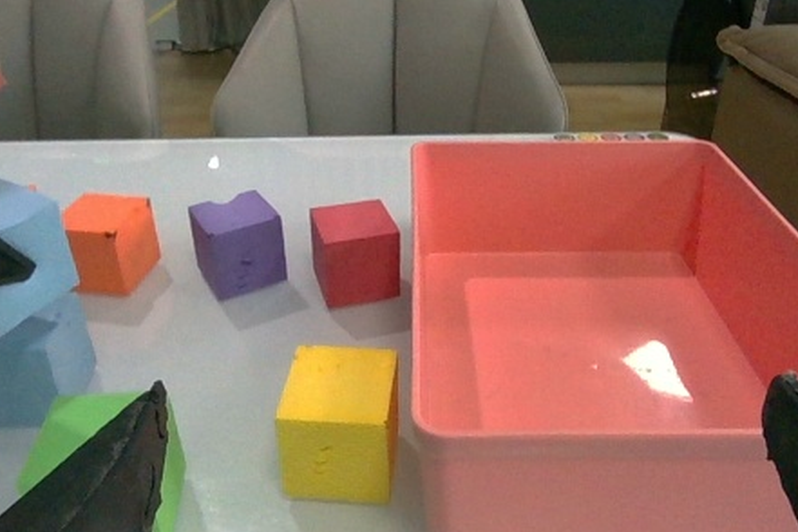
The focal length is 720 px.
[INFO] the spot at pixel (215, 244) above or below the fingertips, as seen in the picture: above
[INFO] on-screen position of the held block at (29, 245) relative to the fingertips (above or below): above
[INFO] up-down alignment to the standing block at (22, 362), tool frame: down 213 mm
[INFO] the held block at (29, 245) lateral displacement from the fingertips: left 209 mm
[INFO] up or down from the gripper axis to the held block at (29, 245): down
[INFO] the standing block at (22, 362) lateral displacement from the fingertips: left 224 mm
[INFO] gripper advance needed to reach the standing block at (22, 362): 261 mm
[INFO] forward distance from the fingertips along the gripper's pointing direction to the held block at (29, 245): 279 mm
